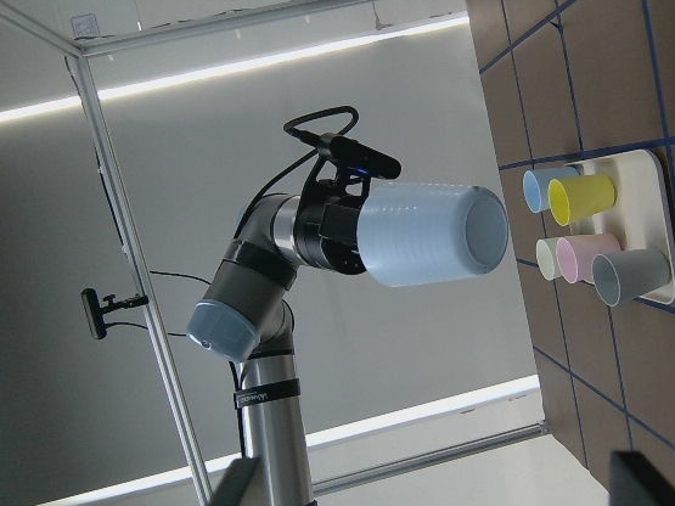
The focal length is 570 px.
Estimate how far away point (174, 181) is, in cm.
255.4
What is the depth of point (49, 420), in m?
2.640
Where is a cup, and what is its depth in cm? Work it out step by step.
Position in the image: (628, 275)
Endpoints: (594, 285), (665, 258)
Span in pixels = sqrt((665 - 594)**2 + (285 - 258)**2) = 76 px
Physical span ~ 10.3 cm
Depth = focal length * physical span / span in pixels = 570 * 10.3 / 76 = 77.2 cm
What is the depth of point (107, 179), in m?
1.341
